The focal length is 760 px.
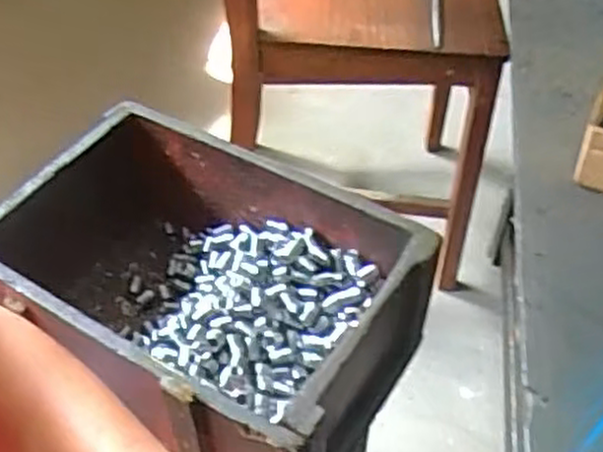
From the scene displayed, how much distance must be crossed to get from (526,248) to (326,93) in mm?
1073

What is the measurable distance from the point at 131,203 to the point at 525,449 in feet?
1.672

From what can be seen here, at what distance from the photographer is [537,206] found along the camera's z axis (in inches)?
23.39

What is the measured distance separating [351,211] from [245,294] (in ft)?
0.413

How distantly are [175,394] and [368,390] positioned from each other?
0.175 meters

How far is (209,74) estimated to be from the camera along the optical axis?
1895 mm

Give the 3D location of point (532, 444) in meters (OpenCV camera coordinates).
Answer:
(0.134, 0.128, 0.459)

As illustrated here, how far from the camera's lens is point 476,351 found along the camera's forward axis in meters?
1.228

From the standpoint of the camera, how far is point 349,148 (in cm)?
167.4

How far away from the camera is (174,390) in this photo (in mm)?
523

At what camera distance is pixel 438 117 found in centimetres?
153.9

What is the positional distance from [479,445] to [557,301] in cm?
66.1

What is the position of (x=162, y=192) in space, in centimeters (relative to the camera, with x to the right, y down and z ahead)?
(-14.9, -3.6, 80.2)

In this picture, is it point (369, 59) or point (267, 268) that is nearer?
point (267, 268)

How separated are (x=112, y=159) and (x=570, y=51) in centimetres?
47.2

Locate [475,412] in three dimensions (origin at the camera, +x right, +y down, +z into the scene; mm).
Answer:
(258, 279, 1167)

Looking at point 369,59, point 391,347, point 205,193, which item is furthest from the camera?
point 369,59

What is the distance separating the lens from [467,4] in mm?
1032

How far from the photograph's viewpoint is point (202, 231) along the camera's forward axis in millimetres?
790

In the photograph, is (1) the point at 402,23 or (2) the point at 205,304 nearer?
(2) the point at 205,304

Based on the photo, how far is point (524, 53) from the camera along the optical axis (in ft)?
2.464

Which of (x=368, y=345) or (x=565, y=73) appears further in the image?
(x=565, y=73)

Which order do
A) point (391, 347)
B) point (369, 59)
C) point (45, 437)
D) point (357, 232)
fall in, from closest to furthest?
point (45, 437) < point (391, 347) < point (357, 232) < point (369, 59)
